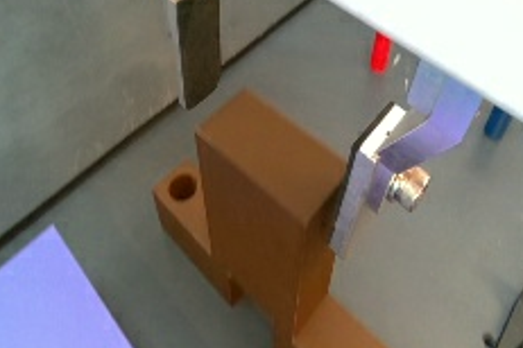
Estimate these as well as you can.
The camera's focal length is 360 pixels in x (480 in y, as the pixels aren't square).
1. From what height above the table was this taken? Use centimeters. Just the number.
19.6
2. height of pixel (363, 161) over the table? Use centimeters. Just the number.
11.7
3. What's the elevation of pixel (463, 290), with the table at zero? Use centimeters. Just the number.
0.0
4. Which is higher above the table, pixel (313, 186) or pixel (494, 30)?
pixel (494, 30)
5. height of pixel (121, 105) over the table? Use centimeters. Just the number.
2.2
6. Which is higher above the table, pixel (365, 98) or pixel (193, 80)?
pixel (193, 80)
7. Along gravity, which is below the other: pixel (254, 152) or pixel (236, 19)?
pixel (236, 19)
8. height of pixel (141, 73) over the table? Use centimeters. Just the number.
2.9
